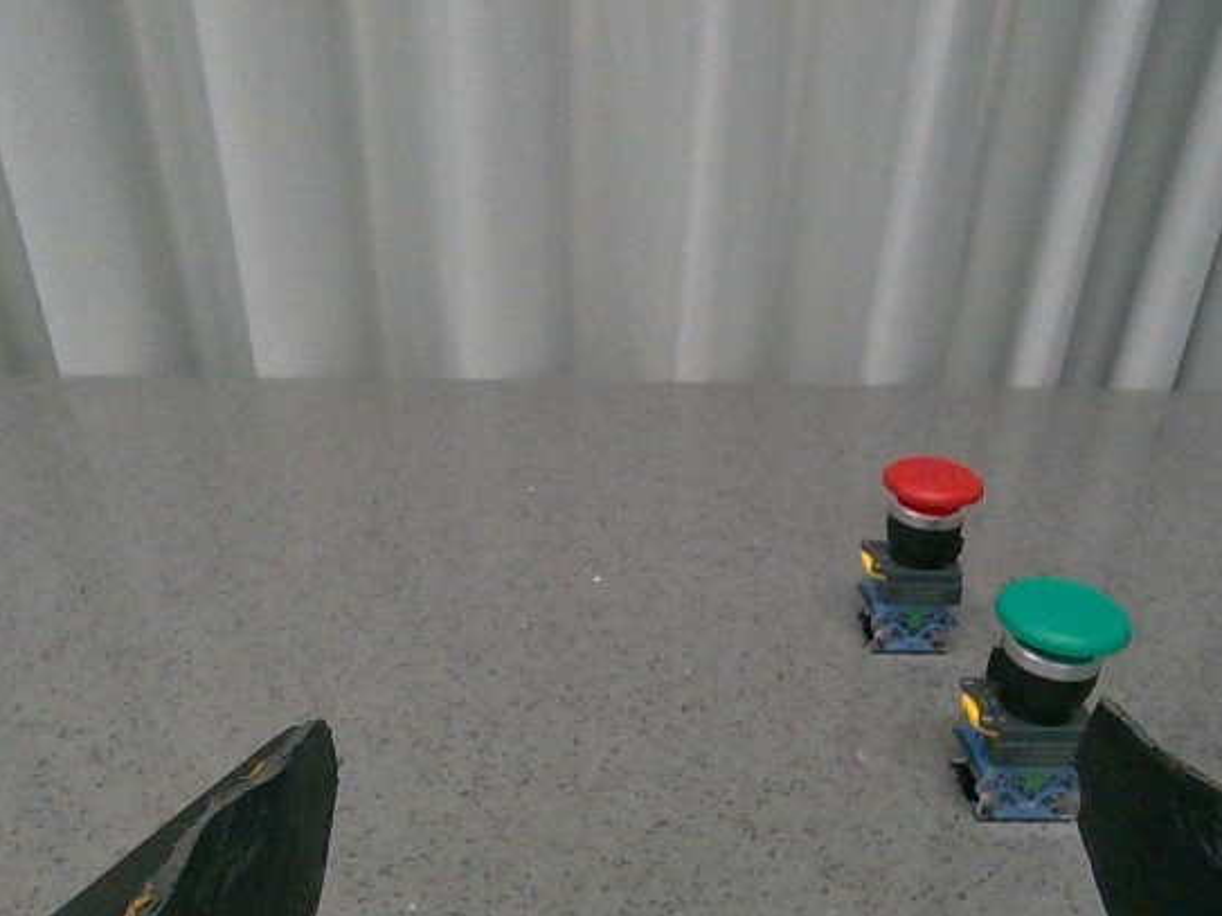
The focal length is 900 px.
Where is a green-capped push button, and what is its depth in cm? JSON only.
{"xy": [1067, 620], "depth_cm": 25.8}
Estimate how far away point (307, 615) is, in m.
0.396
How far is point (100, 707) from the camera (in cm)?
33.9
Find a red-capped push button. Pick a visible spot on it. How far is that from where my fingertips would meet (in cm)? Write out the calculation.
Where the fingertips would meet: pixel (687, 742), depth ≈ 10.2 cm
Red-capped push button: pixel (928, 485), depth ≈ 33.8 cm
Ahead = object depth - fingertip depth = 33.8 - 10.2 = 23.6 cm
Right of the fingertips ≈ 11.1 cm
Down from the fingertips ≈ -4.7 cm
Distance = √(ahead² + right² + down²) = √(23.6² + 11.1² + (-4.7)²) = 26.5 cm
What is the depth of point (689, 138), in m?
0.594
